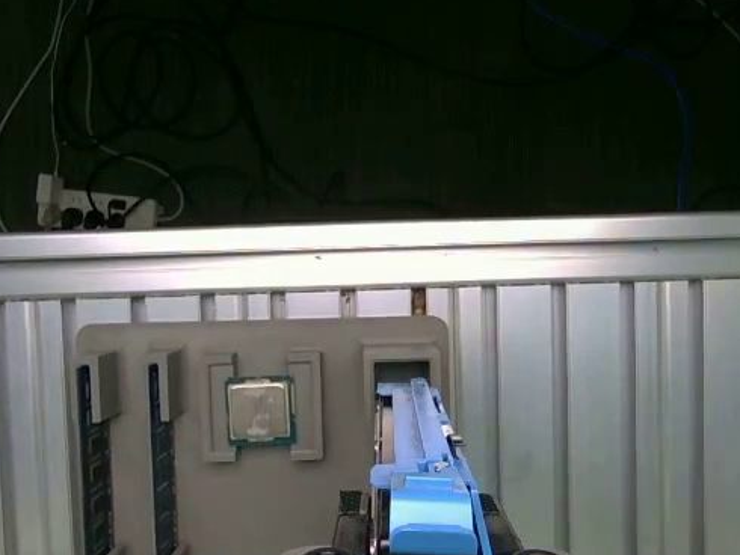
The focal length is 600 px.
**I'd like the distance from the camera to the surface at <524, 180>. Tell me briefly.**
116.2cm from the camera.

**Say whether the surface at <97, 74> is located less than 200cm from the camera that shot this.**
yes

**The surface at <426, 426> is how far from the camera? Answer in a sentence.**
I'd say 18.7cm.

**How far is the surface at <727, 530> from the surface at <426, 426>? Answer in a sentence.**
That's roughly 26.1cm.

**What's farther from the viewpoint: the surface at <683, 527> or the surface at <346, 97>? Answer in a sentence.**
The farther one is the surface at <346, 97>.

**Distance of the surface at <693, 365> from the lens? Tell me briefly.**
33.5cm, roughly.

